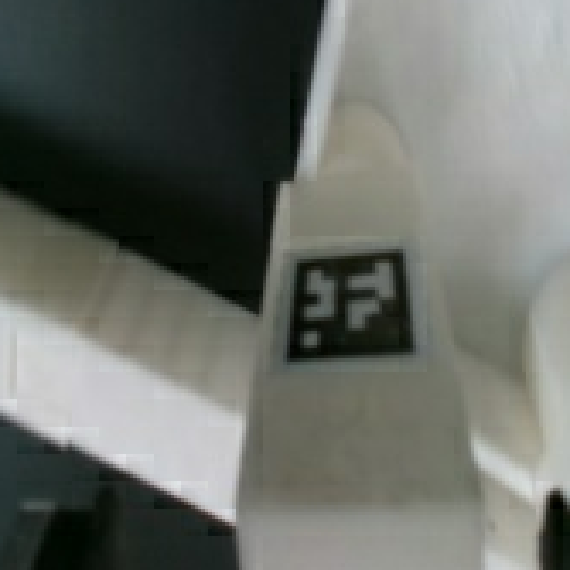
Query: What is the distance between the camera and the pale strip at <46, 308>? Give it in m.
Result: 0.136 meters
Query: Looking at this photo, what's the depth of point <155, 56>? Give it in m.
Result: 0.145 meters
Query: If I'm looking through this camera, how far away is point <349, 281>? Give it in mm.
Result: 95 millimeters
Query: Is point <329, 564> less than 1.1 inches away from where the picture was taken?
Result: no
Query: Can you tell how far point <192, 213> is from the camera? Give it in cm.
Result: 15.6 centimeters
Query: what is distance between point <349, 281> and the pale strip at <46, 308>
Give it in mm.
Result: 82 millimeters
